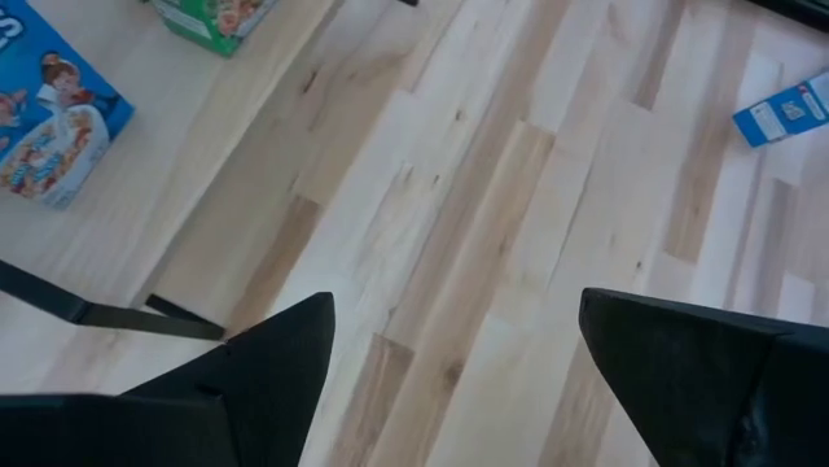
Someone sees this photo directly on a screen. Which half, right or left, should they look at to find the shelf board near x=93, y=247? left
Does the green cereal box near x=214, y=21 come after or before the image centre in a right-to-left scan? after
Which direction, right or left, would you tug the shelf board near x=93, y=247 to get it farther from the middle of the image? left
